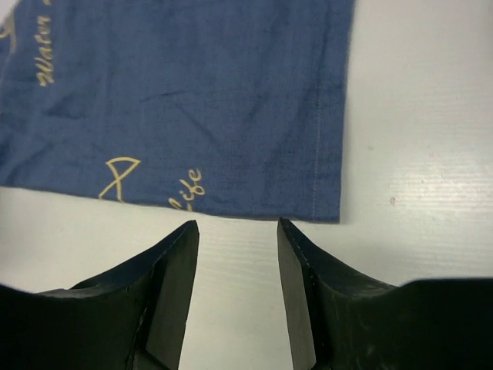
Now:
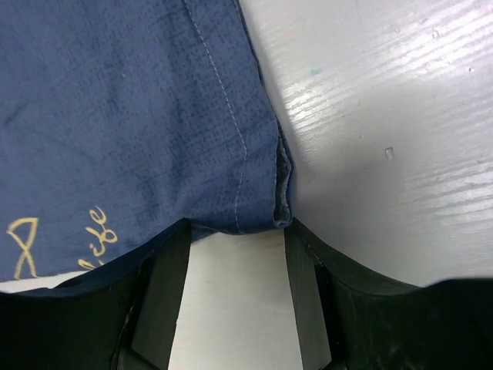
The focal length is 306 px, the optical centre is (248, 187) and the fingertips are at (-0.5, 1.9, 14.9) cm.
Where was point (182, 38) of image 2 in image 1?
[309, 103]
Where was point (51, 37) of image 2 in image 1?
[231, 67]
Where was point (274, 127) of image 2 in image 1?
[339, 164]
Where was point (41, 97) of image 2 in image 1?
[202, 92]
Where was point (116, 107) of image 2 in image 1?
[251, 119]
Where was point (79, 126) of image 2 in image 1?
[219, 118]
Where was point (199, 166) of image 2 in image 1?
[281, 170]
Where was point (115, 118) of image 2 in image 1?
[247, 124]
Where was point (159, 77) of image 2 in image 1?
[287, 114]
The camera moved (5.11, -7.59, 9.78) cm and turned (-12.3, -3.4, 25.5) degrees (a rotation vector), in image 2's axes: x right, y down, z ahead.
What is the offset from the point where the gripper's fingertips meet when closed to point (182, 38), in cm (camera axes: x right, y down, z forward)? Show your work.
In image 1: (309, 103)
Lens distortion: small
With the camera's turn undone = (309, 103) rotated by (12.3, 3.4, -25.5) degrees = (272, 2)
Disparity in x = 272 - 182 = 90 px
Pixels from centre = 272 - 248 = 24 px
Depth = (focal length * move right - pixels from centre * move ahead) / disparity = (306 * 5.11 - 24 * 9.78) / 90 = (1563.66 - 234.72) / 90 = 1328.94 / 90 = 14.8 cm
Right of the camera = (x - centre x) * depth / focal length = (182 - 248) * 14.8 / 306 = -3.2 cm
Down from the camera = (y - centre y) * depth / focal length = (38 - 187) * 14.8 / 306 = -7.2 cm
Offset = (right, down, depth) - fingertips = (-3.2, -7.2, 14.8) - (-0.5, 1.9, 14.9) = (-2.7, -9.1, -0.1) cm
Between the fingers? no
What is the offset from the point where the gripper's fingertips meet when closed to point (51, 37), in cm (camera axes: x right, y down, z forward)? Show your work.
In image 1: (231, 67)
Lens distortion: small
With the camera's turn undone = (231, 67) rotated by (12.3, 3.4, -25.5) degrees = (177, 4)
Disparity in x = 177 - 51 = 126 px
Pixels from centre = 177 - 248 = -71 px
Depth = (focal length * move right - pixels from centre * move ahead) / disparity = (306 * 5.11 - (-71) * 9.78) / 126 = (1563.66 - (-694.38)) / 126 = 2258.04 / 126 = 17.9 cm
Right of the camera ~ -11.7 cm
Down from the camera ~ -8.9 cm
Offset = (right, down, depth) - fingertips = (-11.7, -8.9, 17.9) - (-0.5, 1.9, 14.9) = (-11.2, -10.8, 3.0) cm
Between the fingers? no
